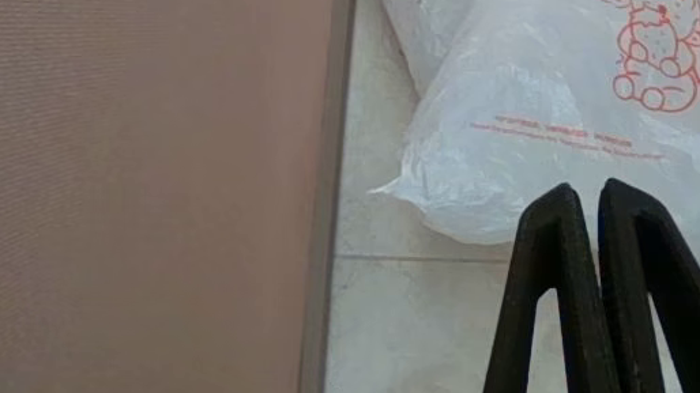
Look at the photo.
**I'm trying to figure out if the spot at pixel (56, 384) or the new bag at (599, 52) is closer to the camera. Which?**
The spot at pixel (56, 384)

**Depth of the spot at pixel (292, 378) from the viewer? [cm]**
60.0cm

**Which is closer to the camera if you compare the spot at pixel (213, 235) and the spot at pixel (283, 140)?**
The spot at pixel (213, 235)

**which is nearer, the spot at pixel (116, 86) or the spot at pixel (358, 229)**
The spot at pixel (116, 86)

